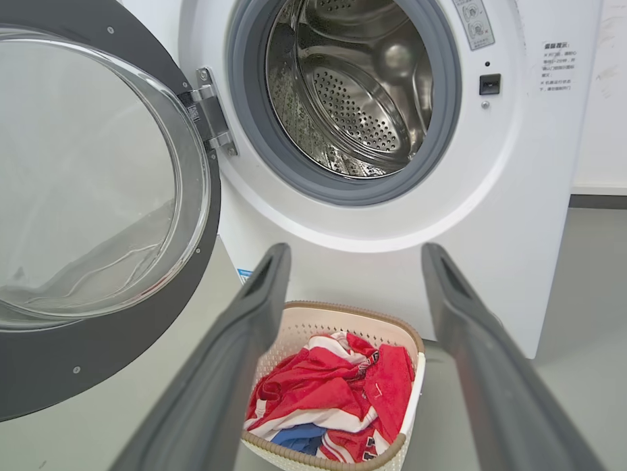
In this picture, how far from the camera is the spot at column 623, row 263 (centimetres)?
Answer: 67.9
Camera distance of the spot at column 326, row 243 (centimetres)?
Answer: 59.5
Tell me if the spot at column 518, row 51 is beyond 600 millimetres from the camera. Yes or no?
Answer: no
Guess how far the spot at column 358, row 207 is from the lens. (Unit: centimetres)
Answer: 53.8
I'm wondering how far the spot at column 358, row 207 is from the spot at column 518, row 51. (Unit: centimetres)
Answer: 29.7
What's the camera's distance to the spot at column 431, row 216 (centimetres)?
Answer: 48.3
